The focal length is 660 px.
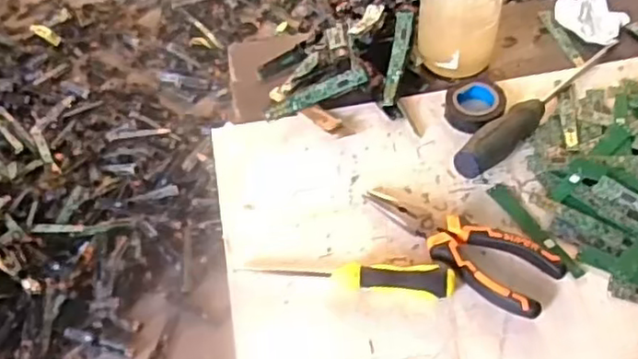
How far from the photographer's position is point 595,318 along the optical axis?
43.7 centimetres

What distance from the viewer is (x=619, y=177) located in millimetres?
478

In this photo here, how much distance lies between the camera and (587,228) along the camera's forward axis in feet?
1.565

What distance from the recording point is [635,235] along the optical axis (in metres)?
0.467

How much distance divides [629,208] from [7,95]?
42.08 inches

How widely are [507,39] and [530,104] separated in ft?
0.448

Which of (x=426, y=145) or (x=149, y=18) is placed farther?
(x=149, y=18)

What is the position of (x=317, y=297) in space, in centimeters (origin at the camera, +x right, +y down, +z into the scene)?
(-0.1, 8.3, 45.5)

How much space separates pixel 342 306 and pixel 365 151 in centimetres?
14.7

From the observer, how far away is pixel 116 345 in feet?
2.991

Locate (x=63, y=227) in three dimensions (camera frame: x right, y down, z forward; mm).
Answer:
(-368, 70, 962)

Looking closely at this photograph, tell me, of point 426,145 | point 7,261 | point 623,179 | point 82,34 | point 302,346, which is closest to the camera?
point 302,346

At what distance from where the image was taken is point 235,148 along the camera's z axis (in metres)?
0.547

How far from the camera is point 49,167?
105.7 cm

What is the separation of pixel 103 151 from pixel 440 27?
69.9 centimetres

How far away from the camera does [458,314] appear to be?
0.447 meters

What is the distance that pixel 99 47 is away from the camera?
1289mm

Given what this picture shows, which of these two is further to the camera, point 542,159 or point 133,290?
point 133,290

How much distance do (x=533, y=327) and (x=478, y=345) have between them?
41 millimetres

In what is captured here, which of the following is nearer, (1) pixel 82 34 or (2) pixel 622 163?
(2) pixel 622 163

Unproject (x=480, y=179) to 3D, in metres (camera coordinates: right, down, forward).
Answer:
(0.130, 0.000, 0.521)

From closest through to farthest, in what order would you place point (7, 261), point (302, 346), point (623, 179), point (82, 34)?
point (302, 346) < point (623, 179) < point (7, 261) < point (82, 34)

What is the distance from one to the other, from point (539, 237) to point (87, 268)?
0.678 m
